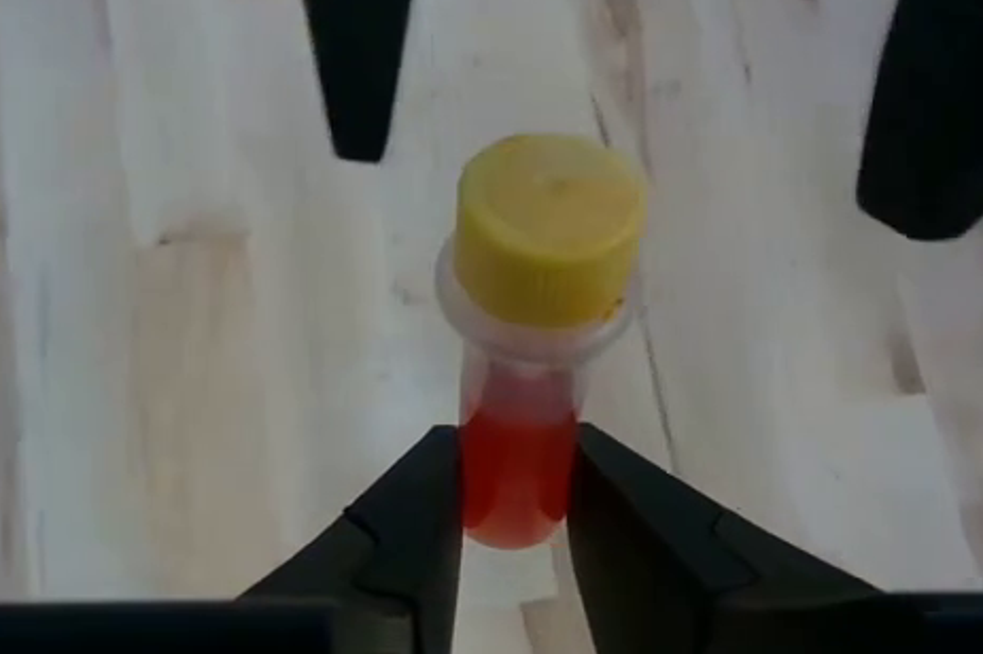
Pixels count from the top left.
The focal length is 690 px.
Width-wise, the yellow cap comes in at 16 mm.
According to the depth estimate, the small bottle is 55 mm from the camera.
